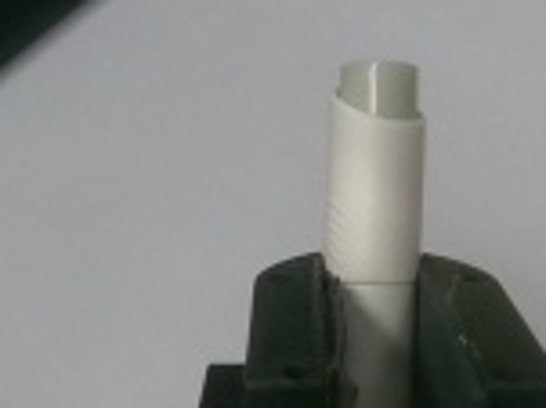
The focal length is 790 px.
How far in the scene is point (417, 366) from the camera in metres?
0.09

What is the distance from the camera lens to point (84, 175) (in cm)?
36.3

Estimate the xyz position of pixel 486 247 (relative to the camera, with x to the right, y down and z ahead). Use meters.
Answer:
(0.076, 0.016, 0.280)

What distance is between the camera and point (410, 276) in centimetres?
9.0

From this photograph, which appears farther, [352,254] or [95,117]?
[95,117]

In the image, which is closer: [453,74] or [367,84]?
[367,84]

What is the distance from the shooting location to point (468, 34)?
1.155ft

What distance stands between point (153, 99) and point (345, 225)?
1.006ft

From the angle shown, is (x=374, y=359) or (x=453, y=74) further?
(x=453, y=74)

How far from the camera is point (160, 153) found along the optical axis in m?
0.36

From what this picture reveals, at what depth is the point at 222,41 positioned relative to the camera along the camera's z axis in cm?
39.7

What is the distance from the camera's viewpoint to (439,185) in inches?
11.92

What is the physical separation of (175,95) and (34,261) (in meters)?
0.10

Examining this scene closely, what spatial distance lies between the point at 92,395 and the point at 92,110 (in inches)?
6.23

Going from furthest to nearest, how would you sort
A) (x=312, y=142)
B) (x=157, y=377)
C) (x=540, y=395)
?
1. (x=312, y=142)
2. (x=157, y=377)
3. (x=540, y=395)

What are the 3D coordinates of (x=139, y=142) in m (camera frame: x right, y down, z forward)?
(-0.061, -0.027, 0.367)

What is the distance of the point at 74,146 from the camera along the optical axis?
379 millimetres

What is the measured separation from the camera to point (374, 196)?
8.7 cm

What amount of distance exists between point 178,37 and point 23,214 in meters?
0.12

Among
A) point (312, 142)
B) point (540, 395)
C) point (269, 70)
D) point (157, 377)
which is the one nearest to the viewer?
point (540, 395)

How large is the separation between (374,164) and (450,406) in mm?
27

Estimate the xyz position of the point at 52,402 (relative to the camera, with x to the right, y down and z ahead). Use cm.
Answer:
(-8.2, 7.4, 28.8)

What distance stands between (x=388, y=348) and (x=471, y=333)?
0.01 meters
